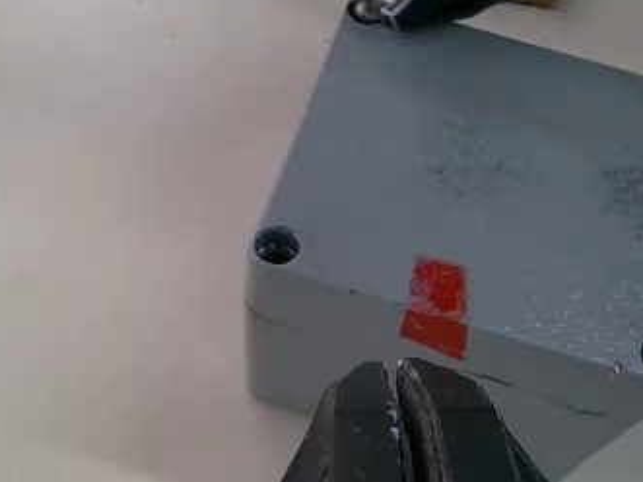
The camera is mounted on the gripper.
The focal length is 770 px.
Pixel (385, 107) to pixel (302, 329), how far? I need it in centimetres. Reply in plain English.
About 4.3cm apart.

Pixel (541, 96) to pixel (41, 191), how far? I need it in centimetres. Reply in plain English.
About 12.0cm apart.

Pixel (403, 327) to pixel (39, 166), how far? I need it in centimetres. Reply in plain English.
About 11.6cm apart.

How far into the scene is pixel (41, 191), counting from the camera? I need it in centimetres. Reply in plain English.
19.2cm or so.

